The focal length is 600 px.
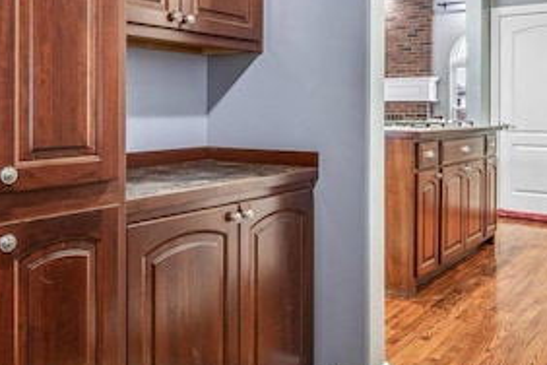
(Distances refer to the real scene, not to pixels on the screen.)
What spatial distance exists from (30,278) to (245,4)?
1.44 meters

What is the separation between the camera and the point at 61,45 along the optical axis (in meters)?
1.37

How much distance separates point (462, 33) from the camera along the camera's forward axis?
23.3 feet

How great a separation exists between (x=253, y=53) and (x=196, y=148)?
0.50 meters

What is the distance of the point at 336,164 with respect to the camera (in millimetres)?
2340

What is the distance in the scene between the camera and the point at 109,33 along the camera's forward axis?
1.48m

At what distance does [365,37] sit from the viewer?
2216 mm

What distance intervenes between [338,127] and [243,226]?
1.92 ft

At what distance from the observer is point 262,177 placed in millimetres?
2108

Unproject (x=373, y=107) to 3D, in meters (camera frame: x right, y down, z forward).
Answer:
(0.38, -0.29, 2.26)

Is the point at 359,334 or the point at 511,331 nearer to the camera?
the point at 359,334

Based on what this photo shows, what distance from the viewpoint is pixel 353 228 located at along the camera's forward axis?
2.33 meters

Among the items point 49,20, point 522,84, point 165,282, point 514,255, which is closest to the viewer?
point 49,20

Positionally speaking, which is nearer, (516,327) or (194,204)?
(194,204)

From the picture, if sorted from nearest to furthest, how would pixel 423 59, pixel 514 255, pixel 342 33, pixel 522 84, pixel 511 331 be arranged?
pixel 342 33 → pixel 511 331 → pixel 514 255 → pixel 522 84 → pixel 423 59

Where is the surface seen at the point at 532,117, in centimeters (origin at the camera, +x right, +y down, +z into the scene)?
(260, -66, 585)

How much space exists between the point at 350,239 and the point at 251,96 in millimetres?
745

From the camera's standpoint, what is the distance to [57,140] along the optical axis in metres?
1.39

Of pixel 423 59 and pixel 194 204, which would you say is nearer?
pixel 194 204

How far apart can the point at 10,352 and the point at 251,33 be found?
1521mm

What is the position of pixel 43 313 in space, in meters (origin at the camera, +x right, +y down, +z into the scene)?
(-0.50, 0.28, 1.40)

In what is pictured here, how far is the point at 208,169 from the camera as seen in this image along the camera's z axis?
7.83 ft

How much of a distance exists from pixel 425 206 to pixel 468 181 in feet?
2.48
